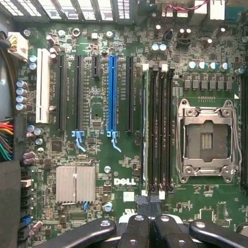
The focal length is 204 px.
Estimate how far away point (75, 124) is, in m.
0.247
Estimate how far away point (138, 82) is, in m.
0.253
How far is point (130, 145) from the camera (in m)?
0.251
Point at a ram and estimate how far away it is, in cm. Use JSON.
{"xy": [145, 129], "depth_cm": 24.6}
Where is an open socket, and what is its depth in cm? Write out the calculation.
Pixel: (207, 139)
Opposite edges: (207, 107), (207, 176)
Apparent size = 176 − 107 = 69 px
Physical size ≈ 8.4 cm
Distance from the camera = focal length × physical size ÷ apparent size = 204 × 8.4 ÷ 69 = 24.8 cm
